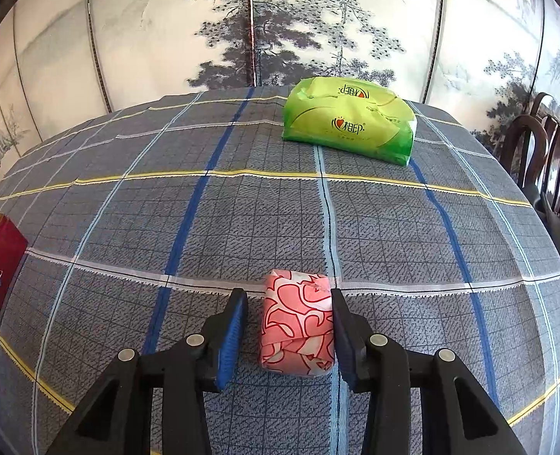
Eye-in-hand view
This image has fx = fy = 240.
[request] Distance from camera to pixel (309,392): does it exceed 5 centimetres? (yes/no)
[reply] Yes
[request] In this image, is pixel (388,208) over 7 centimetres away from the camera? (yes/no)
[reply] Yes
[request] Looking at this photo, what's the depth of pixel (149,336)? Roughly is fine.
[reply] 11 centimetres
